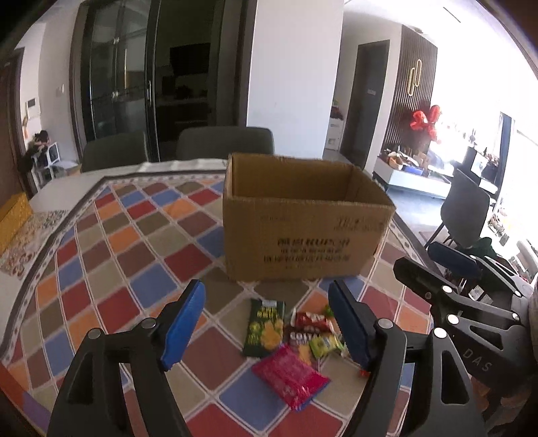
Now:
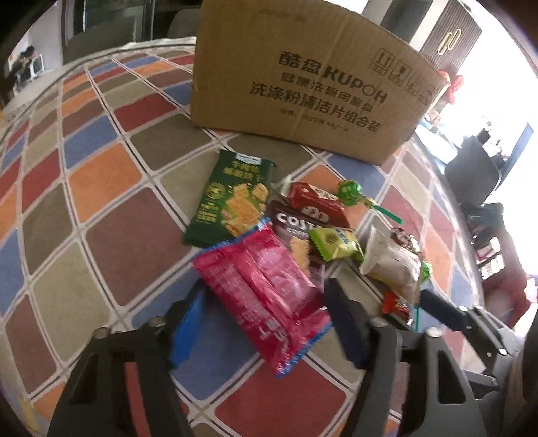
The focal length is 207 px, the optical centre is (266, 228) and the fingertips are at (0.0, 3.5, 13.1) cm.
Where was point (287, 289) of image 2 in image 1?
[296, 373]
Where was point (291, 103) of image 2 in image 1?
[289, 262]
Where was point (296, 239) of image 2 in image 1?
[301, 346]
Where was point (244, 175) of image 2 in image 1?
[269, 315]
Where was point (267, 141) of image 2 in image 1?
[278, 283]
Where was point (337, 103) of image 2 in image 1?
[318, 255]
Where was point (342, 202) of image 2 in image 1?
[327, 319]
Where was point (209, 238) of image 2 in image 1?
[256, 353]
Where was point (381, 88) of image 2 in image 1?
[345, 237]
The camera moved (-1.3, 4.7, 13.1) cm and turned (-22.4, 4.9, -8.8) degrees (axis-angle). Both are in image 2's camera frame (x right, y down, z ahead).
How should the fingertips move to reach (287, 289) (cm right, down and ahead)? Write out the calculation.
In image 1: (296, 373)
Lens distortion: too large to triangulate
Depth by eye ≈ 10.8 cm
Right of the camera ≈ 1.2 cm
Down from the camera ≈ 3.3 cm
From the fingertips = (right, down, depth) - fingertips = (1.2, 3.3, 10.8) - (0.0, 3.5, 13.1) = (1.2, -0.2, -2.3) cm
Would the fingertips close on that exact spot? yes
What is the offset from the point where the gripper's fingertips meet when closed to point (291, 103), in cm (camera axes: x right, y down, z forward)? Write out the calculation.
In image 1: (289, 262)
Lens distortion: too large to triangulate
Depth by eye ≈ 15.6 cm
Right of the camera ≈ 2.2 cm
Down from the camera ≈ -11.0 cm
From the fingertips = (right, down, depth) - fingertips = (2.2, -11.0, 15.6) - (0.0, 3.5, 13.1) = (2.2, -14.5, 2.5) cm
Would the fingertips close on that exact spot? no
